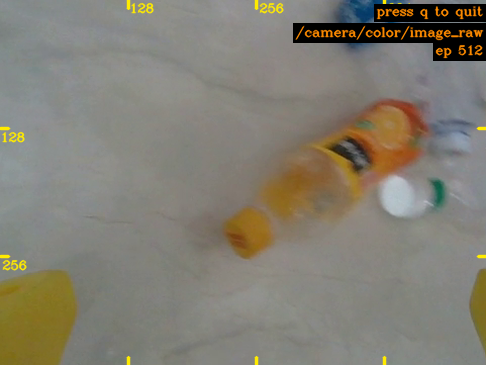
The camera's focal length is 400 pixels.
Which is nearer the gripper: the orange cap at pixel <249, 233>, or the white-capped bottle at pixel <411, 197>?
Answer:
Pretty sure it's the orange cap.
